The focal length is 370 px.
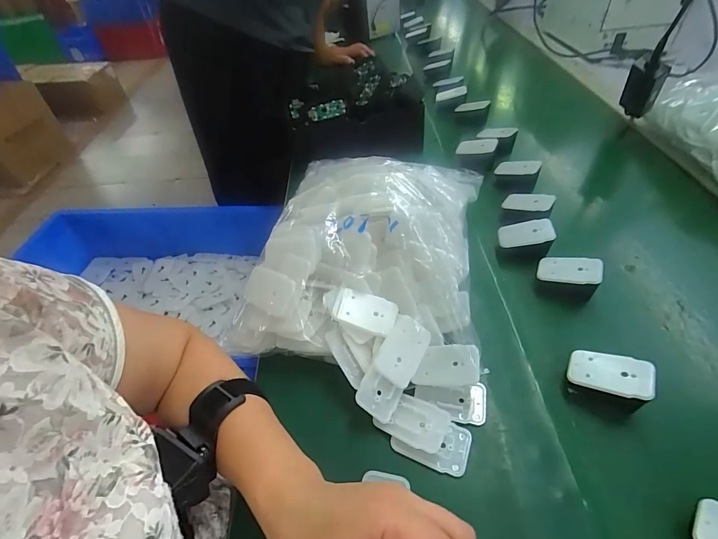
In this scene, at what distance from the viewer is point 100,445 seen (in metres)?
0.193

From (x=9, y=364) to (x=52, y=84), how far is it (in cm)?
266.8

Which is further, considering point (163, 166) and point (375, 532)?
point (163, 166)

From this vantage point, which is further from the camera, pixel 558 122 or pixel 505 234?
pixel 558 122

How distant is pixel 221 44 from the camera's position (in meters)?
0.651

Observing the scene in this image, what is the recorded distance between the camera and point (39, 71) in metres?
2.041

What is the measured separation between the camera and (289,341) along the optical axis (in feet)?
1.292

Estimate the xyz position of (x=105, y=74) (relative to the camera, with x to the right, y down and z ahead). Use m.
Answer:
(-1.479, -1.138, 2.149)

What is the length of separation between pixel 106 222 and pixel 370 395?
2.522 ft

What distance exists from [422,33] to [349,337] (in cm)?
109.3

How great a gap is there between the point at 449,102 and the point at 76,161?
191.2cm

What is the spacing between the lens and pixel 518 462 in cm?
32.7

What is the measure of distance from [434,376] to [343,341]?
99mm

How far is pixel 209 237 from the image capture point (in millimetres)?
839

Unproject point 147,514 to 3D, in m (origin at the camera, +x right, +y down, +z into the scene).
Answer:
(-0.111, 0.128, 0.193)

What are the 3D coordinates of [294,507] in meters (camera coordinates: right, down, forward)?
(-0.039, 0.144, 0.223)

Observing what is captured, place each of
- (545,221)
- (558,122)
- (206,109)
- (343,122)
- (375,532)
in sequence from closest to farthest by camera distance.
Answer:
(375,532) < (545,221) < (343,122) < (206,109) < (558,122)

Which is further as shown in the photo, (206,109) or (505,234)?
(206,109)

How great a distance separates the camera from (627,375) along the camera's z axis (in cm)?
34.4

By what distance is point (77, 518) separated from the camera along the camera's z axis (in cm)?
17.5

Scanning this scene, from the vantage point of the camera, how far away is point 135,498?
0.194m

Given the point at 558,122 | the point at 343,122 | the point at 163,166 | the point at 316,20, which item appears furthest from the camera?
the point at 163,166

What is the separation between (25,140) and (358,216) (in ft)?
6.861
